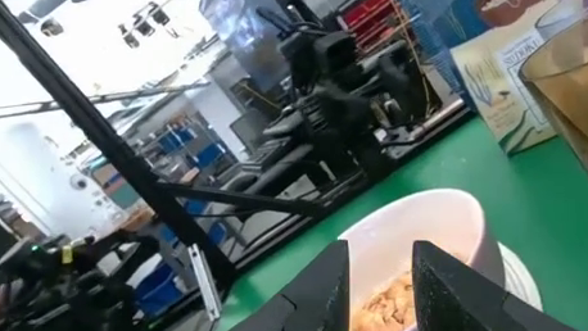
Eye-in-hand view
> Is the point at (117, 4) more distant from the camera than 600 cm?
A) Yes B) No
B)
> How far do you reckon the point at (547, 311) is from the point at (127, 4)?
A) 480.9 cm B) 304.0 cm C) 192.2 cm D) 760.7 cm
A)
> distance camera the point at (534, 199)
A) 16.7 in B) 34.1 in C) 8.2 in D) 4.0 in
A)
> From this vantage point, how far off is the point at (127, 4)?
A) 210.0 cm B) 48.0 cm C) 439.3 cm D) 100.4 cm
C)
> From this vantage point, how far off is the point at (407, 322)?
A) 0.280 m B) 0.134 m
A)
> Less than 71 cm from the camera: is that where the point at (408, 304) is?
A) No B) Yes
B)
